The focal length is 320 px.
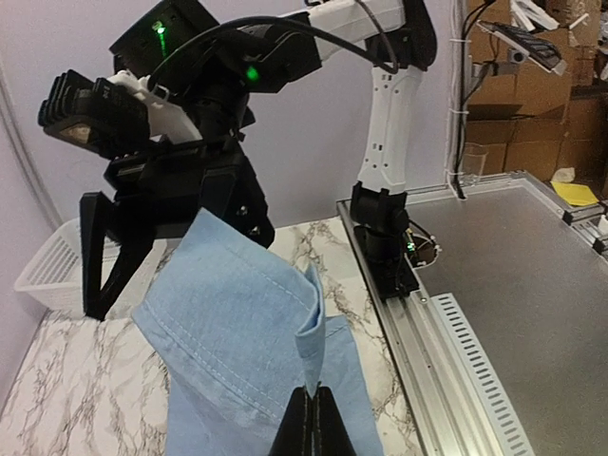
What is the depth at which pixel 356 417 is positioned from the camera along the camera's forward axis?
0.339 m

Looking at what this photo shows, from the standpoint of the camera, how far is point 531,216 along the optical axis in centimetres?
61.0

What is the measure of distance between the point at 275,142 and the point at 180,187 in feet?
1.625

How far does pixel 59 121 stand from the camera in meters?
0.106

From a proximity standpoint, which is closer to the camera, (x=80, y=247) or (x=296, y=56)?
(x=296, y=56)

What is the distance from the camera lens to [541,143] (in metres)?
1.987

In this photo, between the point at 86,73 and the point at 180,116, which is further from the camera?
the point at 86,73

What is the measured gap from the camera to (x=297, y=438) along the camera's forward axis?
0.064m

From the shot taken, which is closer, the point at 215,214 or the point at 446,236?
the point at 215,214

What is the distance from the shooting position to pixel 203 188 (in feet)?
0.535

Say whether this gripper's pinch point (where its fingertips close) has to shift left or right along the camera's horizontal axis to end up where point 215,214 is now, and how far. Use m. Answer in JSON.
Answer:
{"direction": "left", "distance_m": 0.049}

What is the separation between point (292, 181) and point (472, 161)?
1.453 feet

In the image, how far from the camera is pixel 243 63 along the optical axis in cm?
22.9

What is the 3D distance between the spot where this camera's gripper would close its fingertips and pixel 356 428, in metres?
0.297

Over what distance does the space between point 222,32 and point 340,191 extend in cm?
54.8

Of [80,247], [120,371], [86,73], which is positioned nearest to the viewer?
[120,371]

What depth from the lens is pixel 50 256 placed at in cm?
59.8

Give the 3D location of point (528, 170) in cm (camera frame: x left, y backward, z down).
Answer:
(-175.4, -212.7, -51.2)

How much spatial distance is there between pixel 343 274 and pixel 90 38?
686 millimetres

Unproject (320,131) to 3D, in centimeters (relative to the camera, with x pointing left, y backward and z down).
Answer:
(-2.2, -64.3, -21.3)

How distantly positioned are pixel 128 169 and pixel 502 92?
89.03 inches

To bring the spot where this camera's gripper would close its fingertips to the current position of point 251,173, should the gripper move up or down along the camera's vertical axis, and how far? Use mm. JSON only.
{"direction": "up", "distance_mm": 87}

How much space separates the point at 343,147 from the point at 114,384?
0.629 metres

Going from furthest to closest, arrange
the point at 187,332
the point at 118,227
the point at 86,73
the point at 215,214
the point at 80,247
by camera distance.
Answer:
the point at 80,247
the point at 86,73
the point at 118,227
the point at 215,214
the point at 187,332

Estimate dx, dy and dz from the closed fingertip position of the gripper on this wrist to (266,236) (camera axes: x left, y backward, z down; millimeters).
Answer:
(28, -103, -52)

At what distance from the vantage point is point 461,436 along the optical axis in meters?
0.298

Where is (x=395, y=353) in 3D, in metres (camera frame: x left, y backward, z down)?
(-0.119, -0.412, 0.165)
